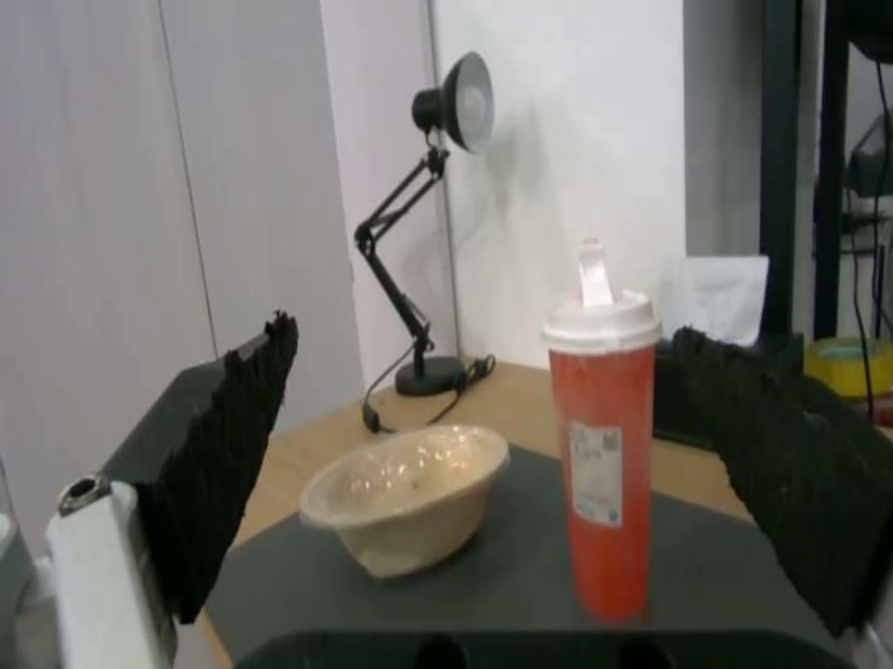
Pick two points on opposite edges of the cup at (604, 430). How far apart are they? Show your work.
True size ≈ 6.7 cm
Edge pixels: (558, 428), (652, 433)
Size in pixels = √((652 - 558)² + (433 - 428)²) = 94 px
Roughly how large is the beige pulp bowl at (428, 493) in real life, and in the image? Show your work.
True size ≈ 16.2 cm
Edge pixels: (333, 530), (502, 466)
Size in pixels = √((502 - 333)² + (530 - 466)²) = 181 px
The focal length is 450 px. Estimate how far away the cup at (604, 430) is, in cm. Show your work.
Depth = focal length × true size / size in pixels = 450 × 6.7 / 94 = 32.1 cm
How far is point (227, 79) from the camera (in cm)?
108.5
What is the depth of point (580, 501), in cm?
34.2
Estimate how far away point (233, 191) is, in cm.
110.7
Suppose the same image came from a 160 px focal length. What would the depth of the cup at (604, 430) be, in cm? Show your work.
Depth = focal length × true size / size in pixels = 160 × 6.7 / 94 = 11.4 cm
